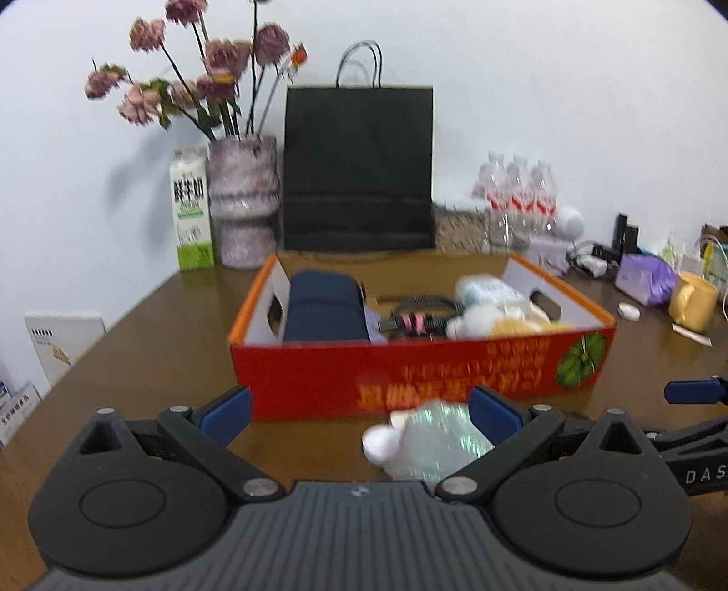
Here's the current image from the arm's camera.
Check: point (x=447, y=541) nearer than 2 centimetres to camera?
No.

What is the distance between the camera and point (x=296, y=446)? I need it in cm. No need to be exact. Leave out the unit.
22

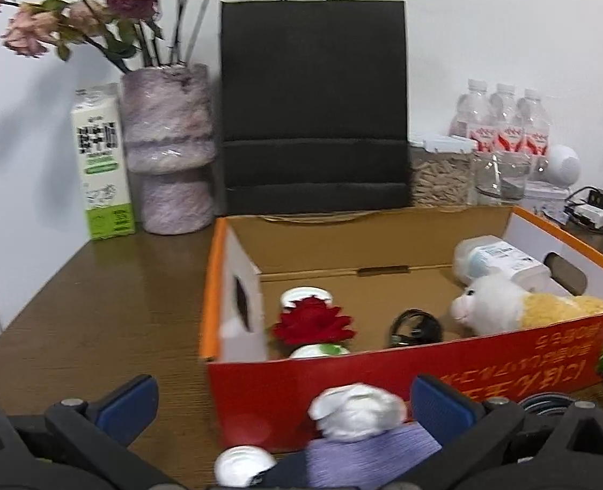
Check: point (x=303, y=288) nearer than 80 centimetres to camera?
Yes.

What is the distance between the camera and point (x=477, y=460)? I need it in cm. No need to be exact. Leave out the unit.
7

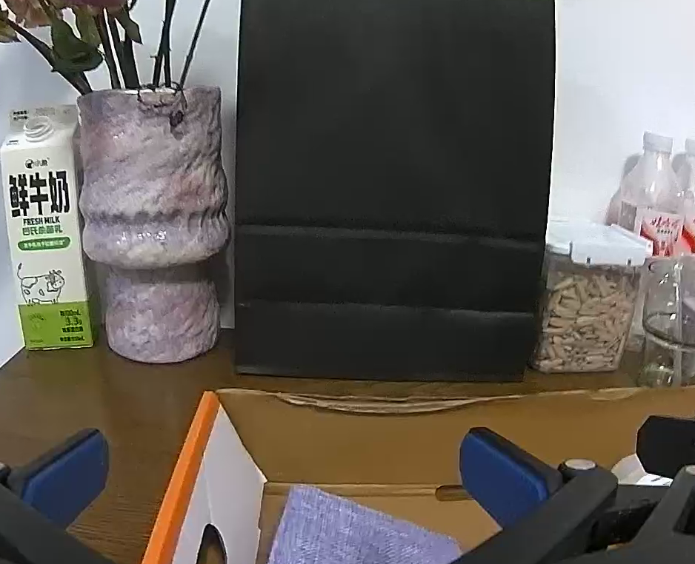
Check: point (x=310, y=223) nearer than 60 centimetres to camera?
Yes.

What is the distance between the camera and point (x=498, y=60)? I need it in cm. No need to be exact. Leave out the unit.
40

